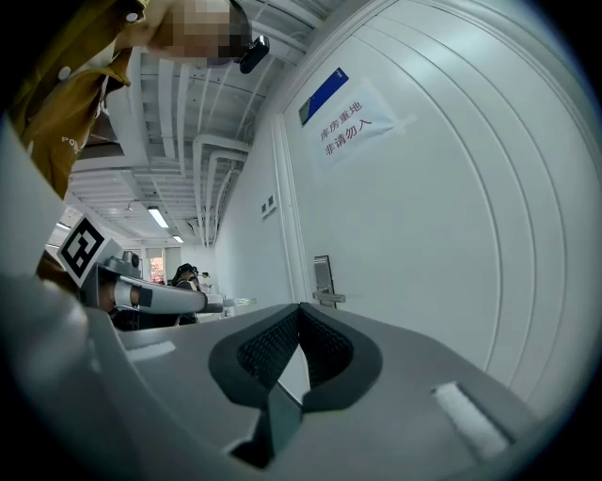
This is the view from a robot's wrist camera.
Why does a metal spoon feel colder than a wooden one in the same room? Metal conducts heat away from your hand faster than wood does, so it feels colder even at the same temperature.
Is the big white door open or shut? Shut
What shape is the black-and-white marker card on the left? Square
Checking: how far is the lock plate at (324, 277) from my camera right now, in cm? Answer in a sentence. Its depth is about 48.4 cm.
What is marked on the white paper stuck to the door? It has two lines of red Chinese characters reading 库房重地 and 非请勿入.
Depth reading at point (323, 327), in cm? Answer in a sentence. It's roughly 7.8 cm from the lens.
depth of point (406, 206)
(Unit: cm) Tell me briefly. 27.1 cm from the camera.
